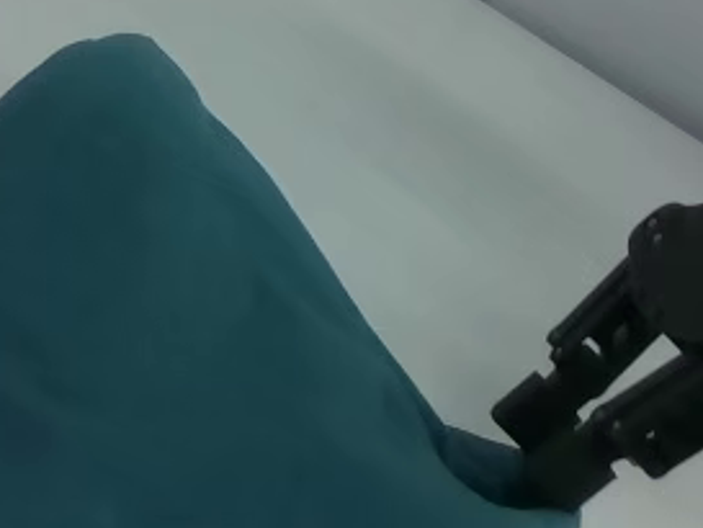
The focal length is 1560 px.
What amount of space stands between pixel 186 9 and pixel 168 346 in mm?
237

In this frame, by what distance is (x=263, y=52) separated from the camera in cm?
64.5

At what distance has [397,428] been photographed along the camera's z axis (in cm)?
46.7

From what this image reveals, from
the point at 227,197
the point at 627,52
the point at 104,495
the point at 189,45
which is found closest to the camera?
the point at 104,495

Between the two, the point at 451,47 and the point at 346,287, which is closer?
the point at 346,287

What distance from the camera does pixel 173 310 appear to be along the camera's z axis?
456 mm

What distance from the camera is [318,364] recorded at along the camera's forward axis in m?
0.469

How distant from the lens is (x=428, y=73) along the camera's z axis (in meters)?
0.707

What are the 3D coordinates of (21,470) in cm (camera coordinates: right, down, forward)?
(-8.1, 5.1, 38.3)

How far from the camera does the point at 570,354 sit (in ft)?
1.569

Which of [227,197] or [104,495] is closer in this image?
[104,495]

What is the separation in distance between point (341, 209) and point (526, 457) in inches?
5.32

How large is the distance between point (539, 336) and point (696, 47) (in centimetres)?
27.1

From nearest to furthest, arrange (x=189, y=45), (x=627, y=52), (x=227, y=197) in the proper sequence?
(x=227, y=197), (x=189, y=45), (x=627, y=52)

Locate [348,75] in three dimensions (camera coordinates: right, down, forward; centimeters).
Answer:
(-0.1, -7.9, 66.6)

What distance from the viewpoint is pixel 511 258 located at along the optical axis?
60.7 cm

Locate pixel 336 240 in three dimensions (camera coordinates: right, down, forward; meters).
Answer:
(-0.005, -0.008, 0.556)

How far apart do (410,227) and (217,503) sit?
0.204 metres

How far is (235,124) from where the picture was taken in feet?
1.932

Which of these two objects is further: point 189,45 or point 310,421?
point 189,45

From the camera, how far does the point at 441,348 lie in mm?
534

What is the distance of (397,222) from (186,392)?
17.4 centimetres

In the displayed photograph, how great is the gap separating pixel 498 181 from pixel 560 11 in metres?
0.182
